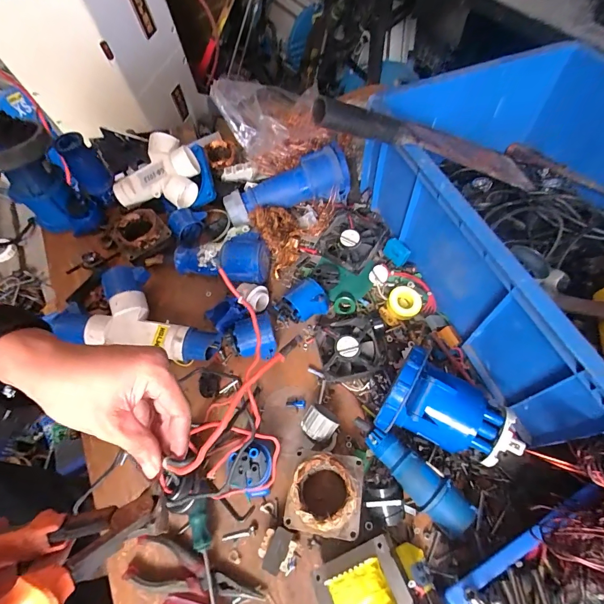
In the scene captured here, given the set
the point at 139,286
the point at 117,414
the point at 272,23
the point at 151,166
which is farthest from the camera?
the point at 272,23

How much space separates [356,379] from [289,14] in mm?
1671

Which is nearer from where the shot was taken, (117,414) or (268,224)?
(117,414)

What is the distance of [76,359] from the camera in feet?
0.811

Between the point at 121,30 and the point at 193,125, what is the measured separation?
12.12 inches

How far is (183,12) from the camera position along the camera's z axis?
1.196 meters

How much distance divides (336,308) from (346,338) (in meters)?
0.063

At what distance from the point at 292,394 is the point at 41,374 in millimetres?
303

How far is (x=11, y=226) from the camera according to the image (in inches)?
65.86

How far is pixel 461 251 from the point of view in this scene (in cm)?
45.6

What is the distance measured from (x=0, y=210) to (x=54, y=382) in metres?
1.919

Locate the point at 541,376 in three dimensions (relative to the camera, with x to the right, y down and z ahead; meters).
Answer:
(0.252, 0.078, 0.371)

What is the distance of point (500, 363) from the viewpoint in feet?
1.420

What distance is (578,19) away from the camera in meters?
0.594

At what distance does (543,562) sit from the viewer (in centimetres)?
33.0

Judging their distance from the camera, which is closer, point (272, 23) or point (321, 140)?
point (321, 140)

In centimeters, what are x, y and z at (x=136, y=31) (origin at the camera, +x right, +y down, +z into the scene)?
(-49.2, -80.3, 104.5)

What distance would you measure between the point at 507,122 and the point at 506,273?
439mm

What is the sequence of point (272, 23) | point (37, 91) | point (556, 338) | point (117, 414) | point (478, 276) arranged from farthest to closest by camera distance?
point (272, 23), point (37, 91), point (478, 276), point (556, 338), point (117, 414)

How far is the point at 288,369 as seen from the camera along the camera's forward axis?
50.3 centimetres

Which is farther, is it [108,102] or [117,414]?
[108,102]

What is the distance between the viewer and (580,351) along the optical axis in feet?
0.970

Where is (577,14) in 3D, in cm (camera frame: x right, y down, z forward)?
(46.5, -48.5, 59.5)
